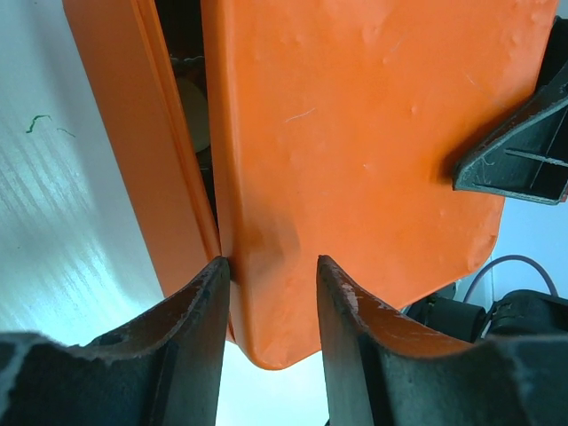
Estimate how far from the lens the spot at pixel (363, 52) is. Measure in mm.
145 mm
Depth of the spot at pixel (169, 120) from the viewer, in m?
0.132 m
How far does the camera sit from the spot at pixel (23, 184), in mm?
149 mm
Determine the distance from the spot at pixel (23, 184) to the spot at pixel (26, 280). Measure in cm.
3.9 cm
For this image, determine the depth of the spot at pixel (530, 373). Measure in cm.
3.3 cm
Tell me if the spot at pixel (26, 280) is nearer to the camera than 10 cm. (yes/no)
no
